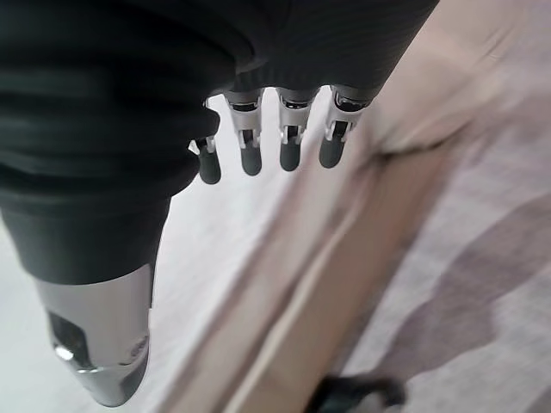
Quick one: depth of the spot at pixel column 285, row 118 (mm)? 142 millimetres
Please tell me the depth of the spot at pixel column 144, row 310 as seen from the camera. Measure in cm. 7.2 centimetres
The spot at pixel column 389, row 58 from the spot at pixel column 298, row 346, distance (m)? 0.420 metres
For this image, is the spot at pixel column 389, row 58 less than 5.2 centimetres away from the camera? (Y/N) N
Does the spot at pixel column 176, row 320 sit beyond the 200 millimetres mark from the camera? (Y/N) Y
